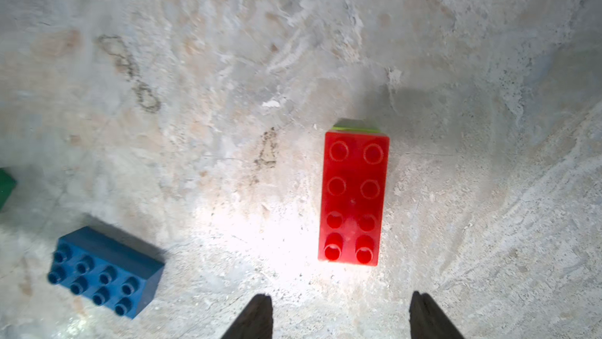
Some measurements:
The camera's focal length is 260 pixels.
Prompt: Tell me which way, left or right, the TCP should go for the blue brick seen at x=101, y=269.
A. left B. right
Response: A

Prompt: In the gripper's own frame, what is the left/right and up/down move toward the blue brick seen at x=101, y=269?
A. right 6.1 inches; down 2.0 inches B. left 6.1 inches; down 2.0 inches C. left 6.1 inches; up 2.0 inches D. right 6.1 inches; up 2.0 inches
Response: B

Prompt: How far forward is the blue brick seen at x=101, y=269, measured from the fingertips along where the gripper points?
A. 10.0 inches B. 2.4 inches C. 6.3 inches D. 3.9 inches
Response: B

